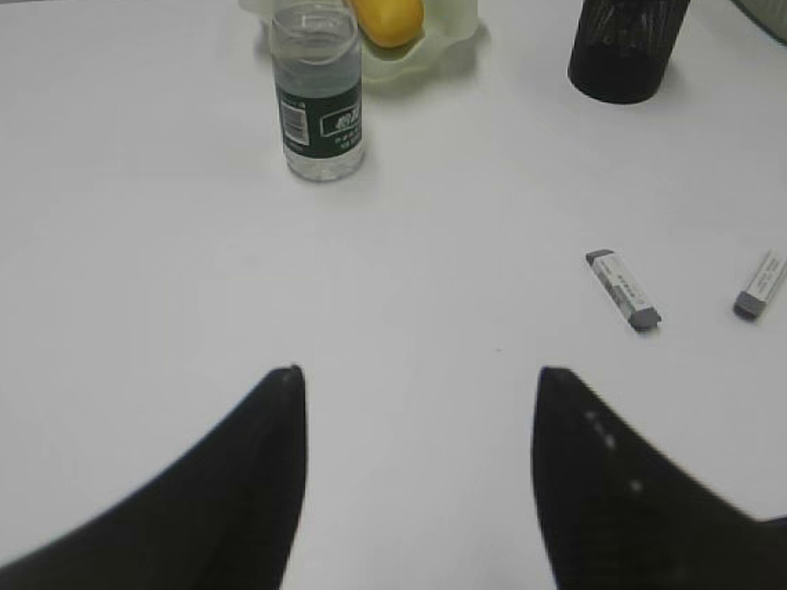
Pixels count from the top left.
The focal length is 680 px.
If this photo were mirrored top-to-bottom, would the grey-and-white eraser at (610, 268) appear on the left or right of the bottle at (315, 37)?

right

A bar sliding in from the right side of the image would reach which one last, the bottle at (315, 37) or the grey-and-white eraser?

the bottle

